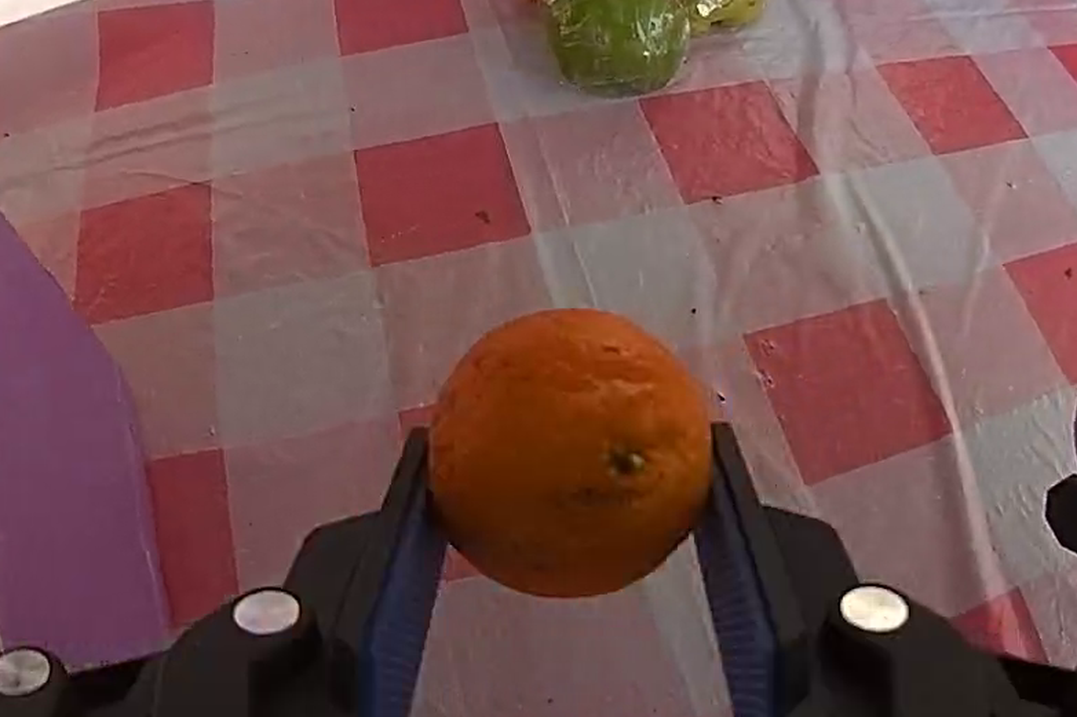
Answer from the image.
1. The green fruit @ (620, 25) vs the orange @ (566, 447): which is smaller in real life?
the orange
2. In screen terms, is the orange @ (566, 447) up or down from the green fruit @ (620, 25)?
down
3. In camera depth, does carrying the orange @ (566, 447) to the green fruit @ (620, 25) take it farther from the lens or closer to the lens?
farther
